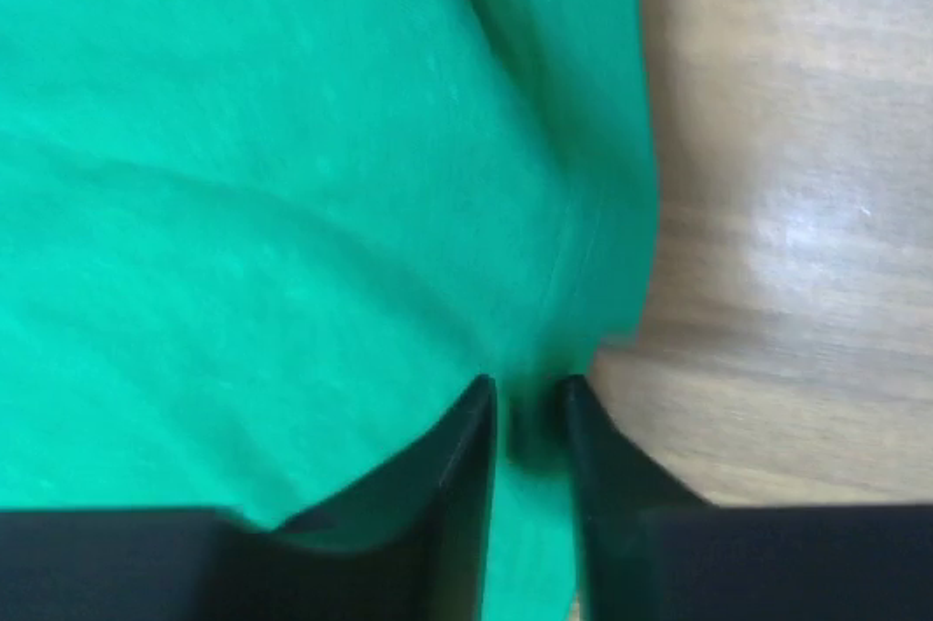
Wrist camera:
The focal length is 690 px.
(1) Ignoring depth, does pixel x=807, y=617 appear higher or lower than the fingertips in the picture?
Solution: Lower
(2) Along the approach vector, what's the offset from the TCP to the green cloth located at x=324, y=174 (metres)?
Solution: Roughly 0.043 metres
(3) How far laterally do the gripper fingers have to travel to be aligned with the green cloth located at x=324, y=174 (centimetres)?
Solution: Left by 4.7 centimetres
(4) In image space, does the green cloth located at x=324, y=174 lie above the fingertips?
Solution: Yes
